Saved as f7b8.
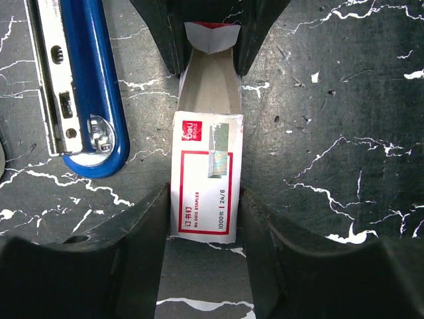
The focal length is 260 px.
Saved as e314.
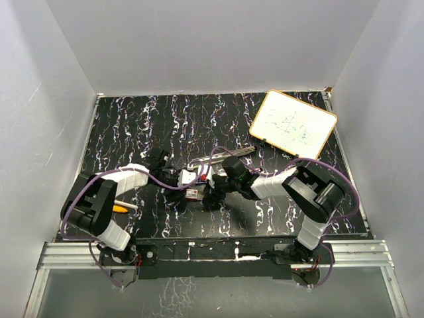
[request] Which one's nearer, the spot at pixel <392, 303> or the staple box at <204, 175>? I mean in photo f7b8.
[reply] The spot at pixel <392, 303>
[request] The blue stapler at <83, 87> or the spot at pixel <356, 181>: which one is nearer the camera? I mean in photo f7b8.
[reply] The blue stapler at <83, 87>
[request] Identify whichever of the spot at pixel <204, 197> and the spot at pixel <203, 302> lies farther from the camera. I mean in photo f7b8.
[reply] The spot at pixel <203, 302>
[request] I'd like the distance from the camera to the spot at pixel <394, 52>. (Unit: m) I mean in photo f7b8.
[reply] 0.149 m
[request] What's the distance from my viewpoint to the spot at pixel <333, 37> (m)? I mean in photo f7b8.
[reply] 0.148 m
